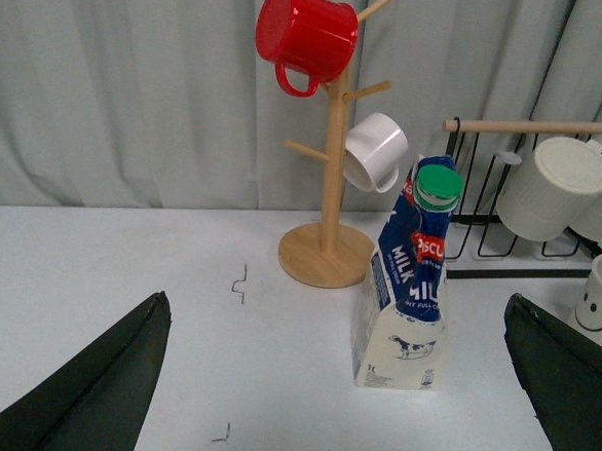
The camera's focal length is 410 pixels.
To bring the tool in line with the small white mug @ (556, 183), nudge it right.
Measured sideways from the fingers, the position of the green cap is nine centimetres right.
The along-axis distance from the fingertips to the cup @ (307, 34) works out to twenty-nine centimetres.
